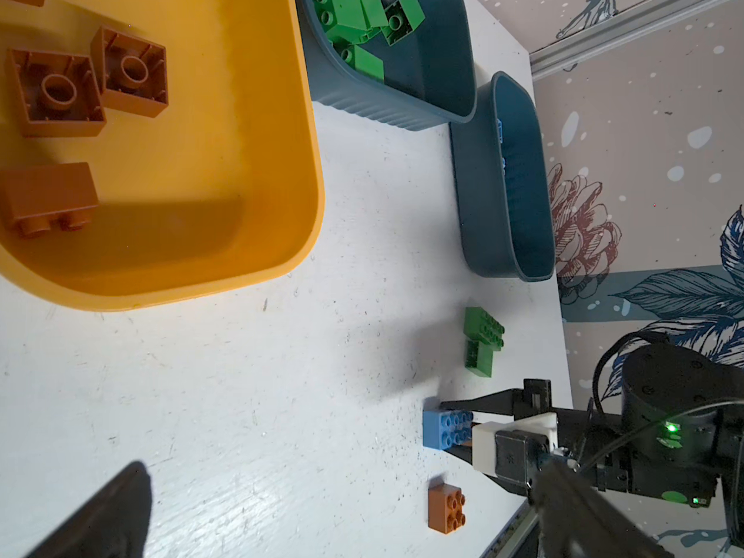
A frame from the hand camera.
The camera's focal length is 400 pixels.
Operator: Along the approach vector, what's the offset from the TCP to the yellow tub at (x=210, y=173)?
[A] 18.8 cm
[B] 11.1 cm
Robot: [A]
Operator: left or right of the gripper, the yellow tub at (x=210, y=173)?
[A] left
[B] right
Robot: [A]
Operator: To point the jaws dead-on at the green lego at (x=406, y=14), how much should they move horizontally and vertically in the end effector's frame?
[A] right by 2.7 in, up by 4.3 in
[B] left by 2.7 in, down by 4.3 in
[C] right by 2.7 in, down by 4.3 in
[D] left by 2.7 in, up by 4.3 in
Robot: [A]
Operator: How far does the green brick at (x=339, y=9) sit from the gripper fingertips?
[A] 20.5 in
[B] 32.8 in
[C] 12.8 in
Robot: [C]
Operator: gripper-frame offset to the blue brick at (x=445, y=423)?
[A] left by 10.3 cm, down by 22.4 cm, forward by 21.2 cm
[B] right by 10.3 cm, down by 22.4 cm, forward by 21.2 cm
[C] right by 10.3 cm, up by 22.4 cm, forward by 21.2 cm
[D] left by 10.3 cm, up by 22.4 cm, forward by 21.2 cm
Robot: [B]
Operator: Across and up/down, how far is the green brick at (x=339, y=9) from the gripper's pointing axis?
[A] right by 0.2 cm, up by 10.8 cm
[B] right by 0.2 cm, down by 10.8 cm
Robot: [A]
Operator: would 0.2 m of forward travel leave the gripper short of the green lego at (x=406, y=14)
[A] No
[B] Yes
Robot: [B]
